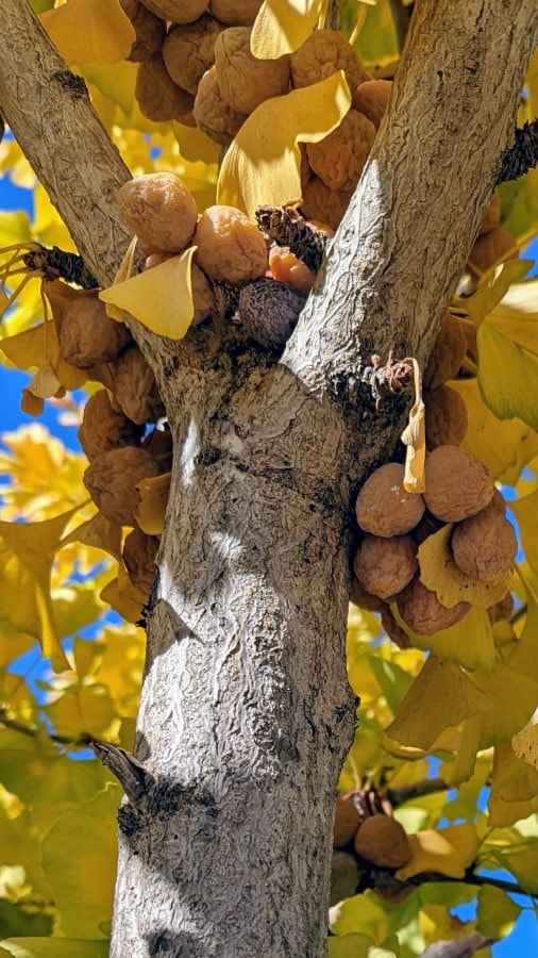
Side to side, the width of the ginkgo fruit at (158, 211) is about 1.0 inches.
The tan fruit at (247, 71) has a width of 1.0 inches.
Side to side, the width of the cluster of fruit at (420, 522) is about 2.1 inches.
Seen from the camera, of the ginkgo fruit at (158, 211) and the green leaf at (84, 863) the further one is the green leaf.
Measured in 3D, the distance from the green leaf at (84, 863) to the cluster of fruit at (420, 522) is 6.9 inches.
